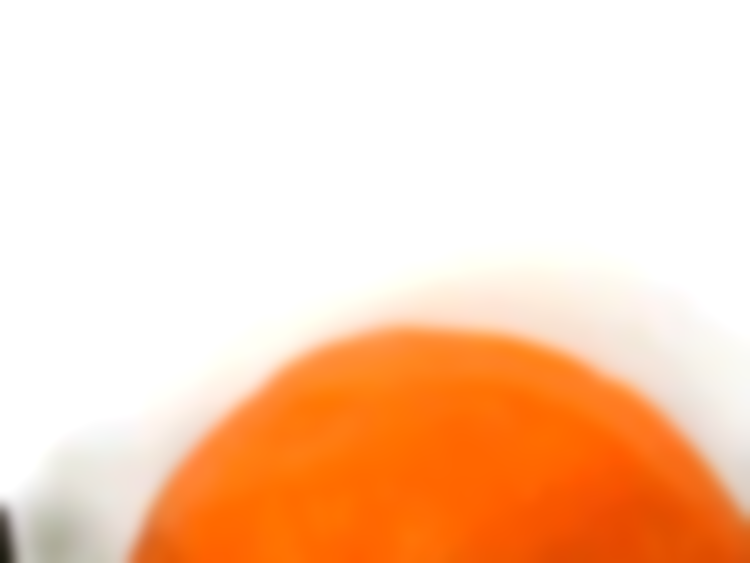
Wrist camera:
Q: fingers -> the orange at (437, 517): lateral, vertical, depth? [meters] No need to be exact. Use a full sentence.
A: Reaching the orange at (437, 517) means the fingers travel 0.00 metres right, 0.02 metres up and 0.03 metres back.
